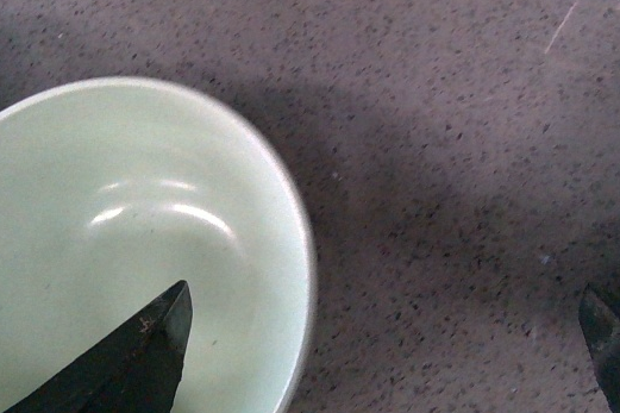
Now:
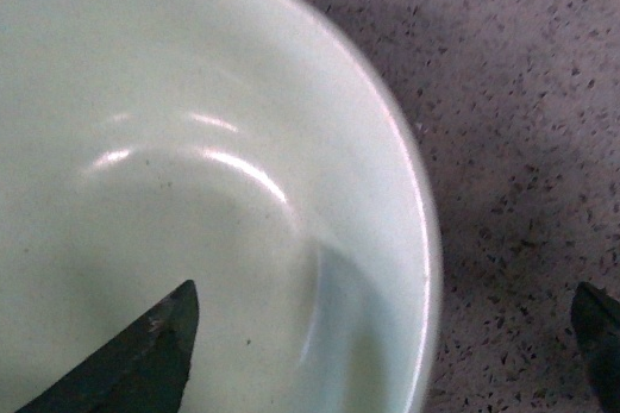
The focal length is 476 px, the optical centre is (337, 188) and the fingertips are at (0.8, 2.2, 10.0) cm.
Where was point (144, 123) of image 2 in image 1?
[131, 188]
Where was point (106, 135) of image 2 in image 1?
[103, 197]
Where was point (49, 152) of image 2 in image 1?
[61, 214]
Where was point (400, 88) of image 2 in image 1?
[320, 148]
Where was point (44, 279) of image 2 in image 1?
[63, 304]
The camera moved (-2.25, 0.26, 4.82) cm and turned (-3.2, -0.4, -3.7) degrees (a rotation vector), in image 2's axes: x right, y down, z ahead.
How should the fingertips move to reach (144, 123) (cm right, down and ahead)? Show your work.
Same point in image 1: (131, 188)
Lens distortion: small, but the parallax is too slight for a reliable depth
Estimated depth: about 13.0 cm
Right of the camera = (x - centre x) * depth / focal length = (144 - 337) * 13.0 / 476 = -5.3 cm
Down from the camera = (y - centre y) * depth / focal length = (123 - 188) * 13.0 / 476 = -1.8 cm
From the fingertips = (right, down, depth) - fingertips = (-5.3, -1.8, 13.0) - (0.8, 2.2, 10.0) = (-6.1, -4.0, 3.0) cm
Between the fingers? no
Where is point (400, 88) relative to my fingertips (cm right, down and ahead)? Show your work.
Same point in image 1: (320, 148)
Lens distortion: small
With the camera's turn undone = (320, 148) rotated by (3.2, 0.4, 3.7) degrees = (327, 120)
Shift in x = 327 - 400 = -73 px
Pixels from centre = 327 - 337 = -10 px
Depth = (focal length * move right - pixels from centre * move ahead) / shift = (476 * (-2.25) - (-10) * 4.82) / (-73) = (-1071 - (-48.2)) / (-73) = -1022.8 / (-73) = 14.0 cm
Right of the camera = (x - centre x) * depth / focal length = (400 - 337) * 14.0 / 476 = 1.9 cm
Down from the camera = (y - centre y) * depth / focal length = (88 - 188) * 14.0 / 476 = -2.9 cm
From the fingertips = (right, down, depth) - fingertips = (1.9, -2.9, 14.0) - (0.8, 2.2, 10.0) = (1.1, -5.1, 4.0) cm
Between the fingers? no
